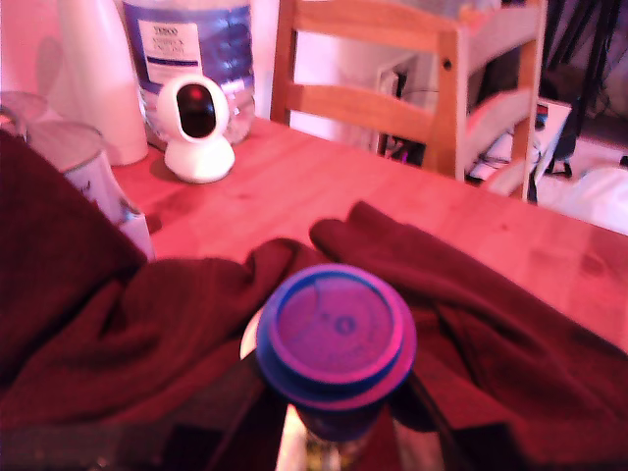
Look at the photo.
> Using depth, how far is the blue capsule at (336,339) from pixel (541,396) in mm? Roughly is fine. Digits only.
274
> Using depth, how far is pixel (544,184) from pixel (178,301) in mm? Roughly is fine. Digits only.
2142
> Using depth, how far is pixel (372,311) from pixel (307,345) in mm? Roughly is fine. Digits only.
16
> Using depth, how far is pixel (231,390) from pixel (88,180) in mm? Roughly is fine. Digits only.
303
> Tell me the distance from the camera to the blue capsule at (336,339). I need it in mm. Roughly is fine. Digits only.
88
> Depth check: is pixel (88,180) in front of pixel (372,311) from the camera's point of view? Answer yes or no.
no
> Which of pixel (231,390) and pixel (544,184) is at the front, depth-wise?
pixel (231,390)
